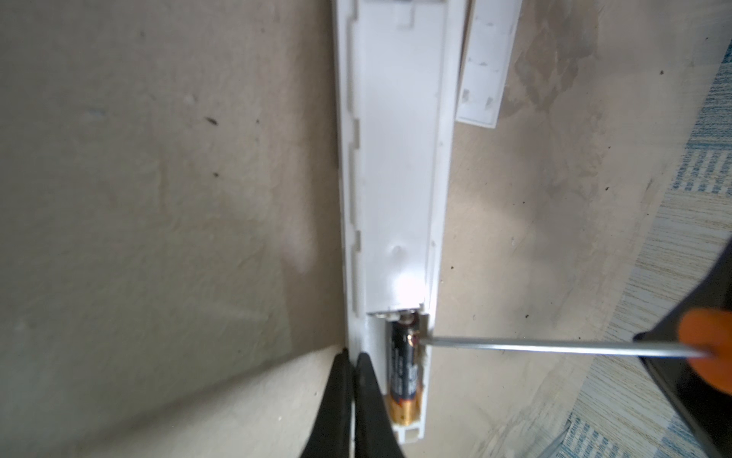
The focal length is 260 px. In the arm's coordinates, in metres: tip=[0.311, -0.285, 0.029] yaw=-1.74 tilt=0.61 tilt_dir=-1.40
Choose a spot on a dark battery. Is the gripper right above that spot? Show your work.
Dark battery: at (408, 399)
Spot straight below the gripper: (330, 346)
Error right in the image ≈ 0.017 m
Error up in the image ≈ -0.010 m
Image right, in the arm's axes = (cos(yaw), sin(yaw)) = (cos(-1.74), sin(-1.74)) = (-0.168, -0.986)
Image up, in the arm's axes = (-sin(yaw), cos(yaw)) = (0.986, -0.168)
Move = error right × image right + error up × image up = 0.017 × (-0.168, -0.986) + (-0.010) × (0.986, -0.168) = (-0.013, -0.015) m
Target = tip + move = (0.311, -0.285) + (-0.013, -0.015) = (0.298, -0.300) m
Length of the move = √((-0.013)² + (-0.015)²) = 0.01985 m
Lined up (within 0.02 m)? 0.01985 < 0.02, so yes
